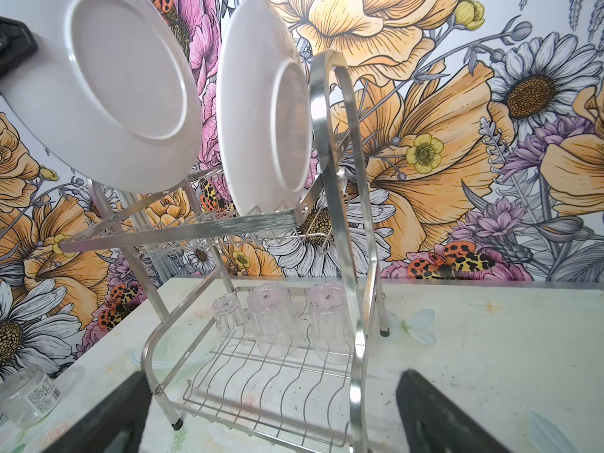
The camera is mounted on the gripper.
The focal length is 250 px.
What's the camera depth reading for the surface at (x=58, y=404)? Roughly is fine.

About 47 cm

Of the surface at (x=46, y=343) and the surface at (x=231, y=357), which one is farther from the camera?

The surface at (x=46, y=343)

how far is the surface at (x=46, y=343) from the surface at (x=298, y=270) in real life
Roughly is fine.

About 69 cm

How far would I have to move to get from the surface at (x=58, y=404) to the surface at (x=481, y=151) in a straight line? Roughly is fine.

About 96 cm

